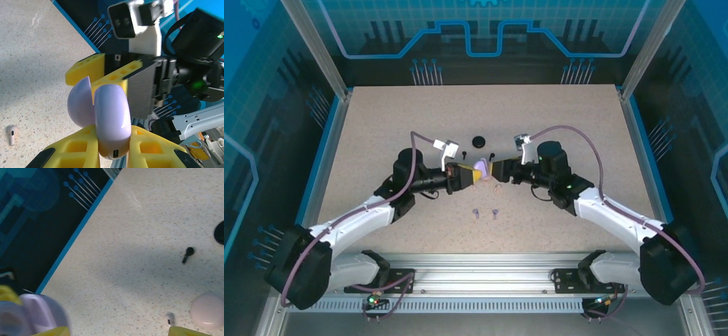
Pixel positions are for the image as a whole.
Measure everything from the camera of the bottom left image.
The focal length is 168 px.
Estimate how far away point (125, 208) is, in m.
0.535
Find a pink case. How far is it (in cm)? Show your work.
Location: (210, 310)
Endpoints: (204, 327), (216, 296)
Size in pixels = √((216 - 204)² + (327 - 296)²) = 33 px
Real size ≈ 4.6 cm
Distance from the camera = focal length × real size / size in pixels = 168 × 4.6 / 33 = 23.4 cm
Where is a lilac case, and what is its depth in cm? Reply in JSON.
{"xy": [17, 316], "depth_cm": 9.2}
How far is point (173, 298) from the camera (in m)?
0.289
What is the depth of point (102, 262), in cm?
47.4
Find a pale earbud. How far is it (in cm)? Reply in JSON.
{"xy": [170, 318], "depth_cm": 27.4}
